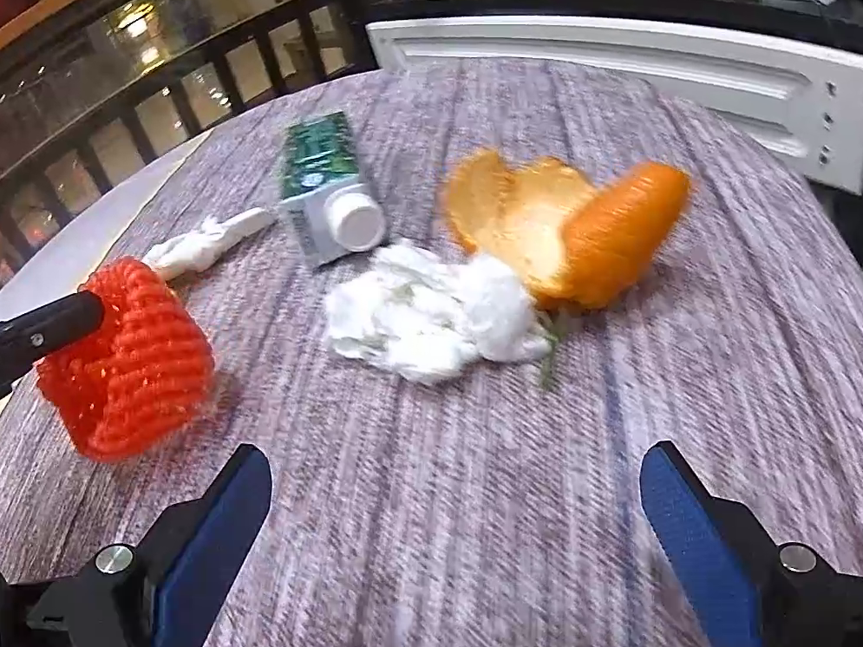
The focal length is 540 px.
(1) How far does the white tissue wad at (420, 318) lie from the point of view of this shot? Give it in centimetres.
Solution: 20.9 centimetres
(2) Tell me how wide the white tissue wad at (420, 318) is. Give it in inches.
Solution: 1.9 inches
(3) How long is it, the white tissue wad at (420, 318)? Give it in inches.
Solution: 3.7 inches
